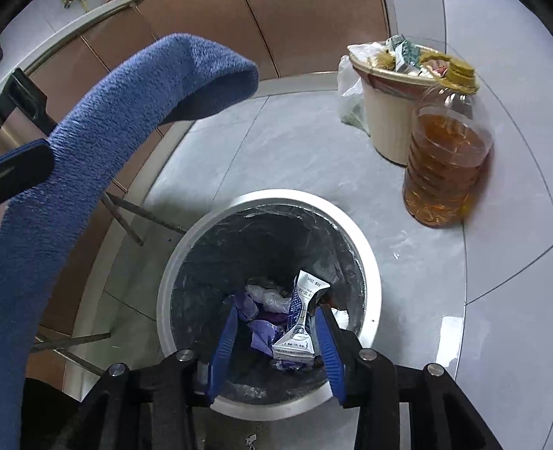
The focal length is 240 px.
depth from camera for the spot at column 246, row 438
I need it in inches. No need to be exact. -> 12 in
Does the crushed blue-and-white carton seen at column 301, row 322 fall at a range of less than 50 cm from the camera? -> Yes
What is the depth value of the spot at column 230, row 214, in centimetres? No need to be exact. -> 29 cm
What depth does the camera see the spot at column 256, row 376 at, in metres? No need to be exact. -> 0.24 m
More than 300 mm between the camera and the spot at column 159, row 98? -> No
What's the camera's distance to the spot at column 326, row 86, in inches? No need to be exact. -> 32 in
